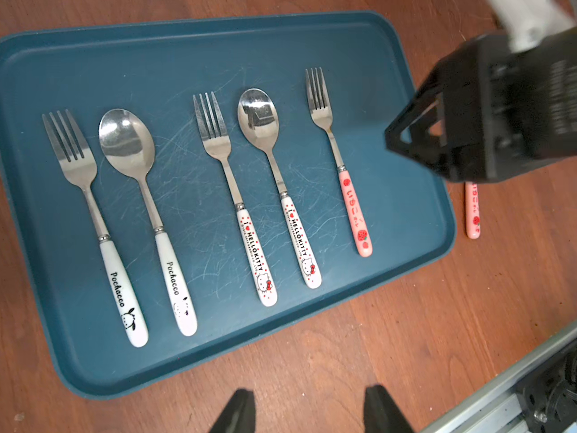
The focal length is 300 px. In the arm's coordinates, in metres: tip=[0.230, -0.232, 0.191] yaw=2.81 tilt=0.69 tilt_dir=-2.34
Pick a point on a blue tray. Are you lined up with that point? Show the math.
Blue tray: pixel (176, 54)
Going straight down, the gripper lands at: (246, 312)
Error right in the picture ≈ -0.067 m
Error up in the picture ≈ 0.214 m
Picture right, in the arm's axes = (cos(yaw), sin(yaw)) = (cos(2.81), sin(2.81)) = (-0.946, 0.326)
Picture up, in the arm's axes = (-sin(yaw), cos(yaw)) = (-0.326, -0.946)
Move = error right × picture right + error up × picture up = -0.067 × (-0.946, 0.326) + 0.214 × (-0.326, -0.946) = (-0.006, -0.224) m
Goal = tip + move = (0.230, -0.232) + (-0.006, -0.224) = (0.224, -0.456) m
Length of the move = √((-0.006)² + (-0.224)²) = 0.224 m
Lined up (within 0.02 m)? 0.224 ≥ 0.02, so no
